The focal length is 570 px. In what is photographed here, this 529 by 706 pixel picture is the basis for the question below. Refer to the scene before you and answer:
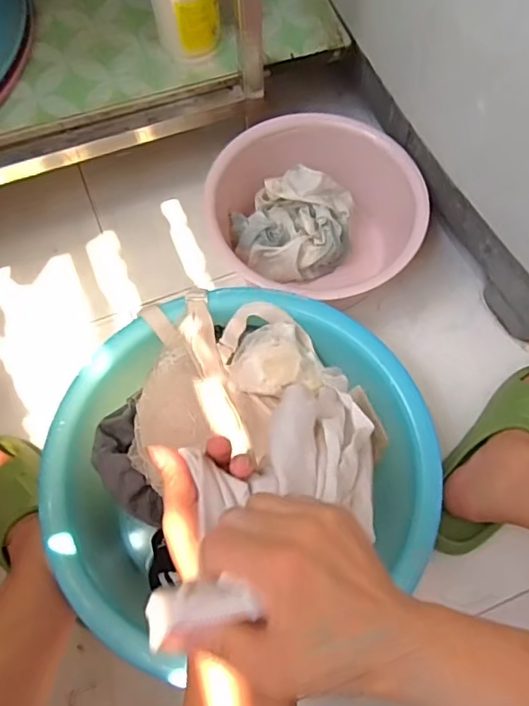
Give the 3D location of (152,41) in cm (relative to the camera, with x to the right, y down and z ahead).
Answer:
(-14.1, -39.3, 72.9)

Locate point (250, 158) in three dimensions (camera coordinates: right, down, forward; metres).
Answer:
(-0.017, -0.244, 0.719)

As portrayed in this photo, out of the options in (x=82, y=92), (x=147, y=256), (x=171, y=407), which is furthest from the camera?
(x=147, y=256)

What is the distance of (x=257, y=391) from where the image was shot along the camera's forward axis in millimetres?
609

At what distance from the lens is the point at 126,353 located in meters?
0.601

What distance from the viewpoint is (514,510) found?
55.3 cm

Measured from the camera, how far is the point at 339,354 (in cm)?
63.0

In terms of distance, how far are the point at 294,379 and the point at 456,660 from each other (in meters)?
0.373

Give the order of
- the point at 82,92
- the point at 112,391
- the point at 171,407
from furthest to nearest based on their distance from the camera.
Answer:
1. the point at 82,92
2. the point at 112,391
3. the point at 171,407

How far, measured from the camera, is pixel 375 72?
716mm

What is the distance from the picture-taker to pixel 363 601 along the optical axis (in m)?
0.275

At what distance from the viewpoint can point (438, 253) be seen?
30.41 inches

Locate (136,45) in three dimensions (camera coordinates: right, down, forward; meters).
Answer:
(-0.162, -0.388, 0.731)

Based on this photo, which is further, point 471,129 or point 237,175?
point 237,175

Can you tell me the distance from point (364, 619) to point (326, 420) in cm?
19.7

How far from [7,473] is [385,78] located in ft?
2.092

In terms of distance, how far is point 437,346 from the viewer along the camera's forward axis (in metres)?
0.749

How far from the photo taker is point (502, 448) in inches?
22.93

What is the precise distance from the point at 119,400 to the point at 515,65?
49.7 centimetres

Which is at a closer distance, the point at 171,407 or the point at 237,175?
the point at 171,407

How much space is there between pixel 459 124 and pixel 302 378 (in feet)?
1.014

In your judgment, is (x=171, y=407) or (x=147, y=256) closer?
(x=171, y=407)

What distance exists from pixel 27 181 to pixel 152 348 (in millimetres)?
416
